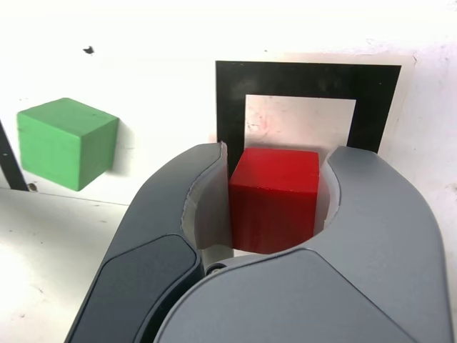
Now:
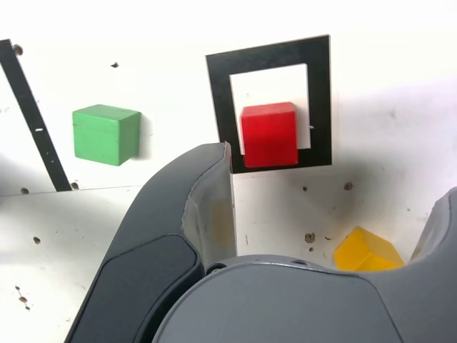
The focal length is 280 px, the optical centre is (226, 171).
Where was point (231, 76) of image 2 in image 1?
[248, 97]
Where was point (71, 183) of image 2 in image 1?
[27, 183]
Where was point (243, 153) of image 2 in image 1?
hidden
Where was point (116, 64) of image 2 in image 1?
[91, 49]
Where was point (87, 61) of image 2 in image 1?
[51, 36]
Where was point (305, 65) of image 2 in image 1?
[354, 101]
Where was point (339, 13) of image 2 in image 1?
[426, 36]
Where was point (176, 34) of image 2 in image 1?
[178, 22]
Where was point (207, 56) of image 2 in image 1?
[218, 62]
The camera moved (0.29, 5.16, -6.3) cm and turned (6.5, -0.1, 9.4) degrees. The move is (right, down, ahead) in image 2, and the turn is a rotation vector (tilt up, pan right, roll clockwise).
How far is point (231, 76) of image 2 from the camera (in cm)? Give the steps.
Match in image 1: (248, 97)
Lens distortion: small
Corrected for the turn = (248, 97) rotated by (-6.5, 0.1, -9.4) degrees = (238, 127)
Shift in y = 127 - 76 = 51 px
Pixels from centre = 127 - 171 = -44 px
Depth = (focal length * move down - pixels from centre * move ahead) / shift = (280 * 5.16 - (-44) * (-6.3)) / 51 = (1444.8 - 277.2) / 51 = 1167.6 / 51 = 22.9 cm
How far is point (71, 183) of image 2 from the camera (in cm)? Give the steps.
Match in image 1: (27, 183)
Lens distortion: small
Corrected for the turn = (27, 183) rotated by (-6.5, 0.1, -9.4) degrees = (31, 248)
Shift in y = 248 - 183 = 65 px
Pixels from centre = 248 - 171 = 77 px
Depth = (focal length * move down - pixels from centre * move ahead) / shift = (280 * 5.16 - 77 * (-6.3)) / 65 = (1444.8 - (-485.1)) / 65 = 1929.9 / 65 = 29.7 cm
